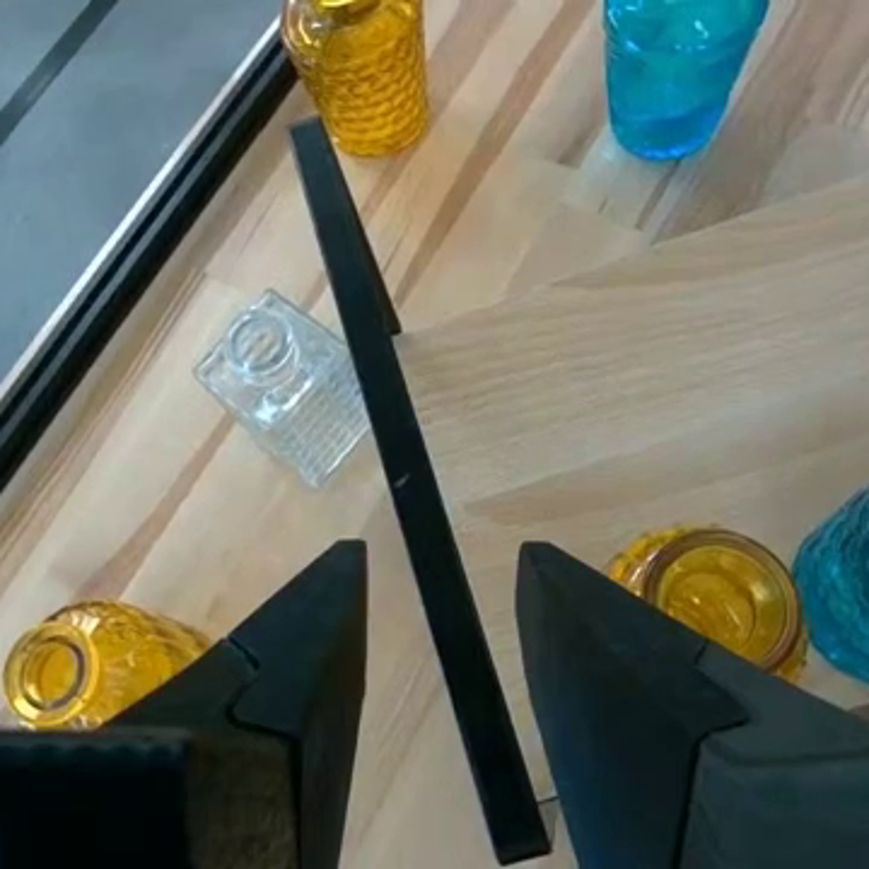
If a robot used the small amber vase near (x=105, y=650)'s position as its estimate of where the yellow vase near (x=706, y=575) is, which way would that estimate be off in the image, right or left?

Left

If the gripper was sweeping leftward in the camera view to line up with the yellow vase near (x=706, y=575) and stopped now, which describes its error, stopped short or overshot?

Overshot

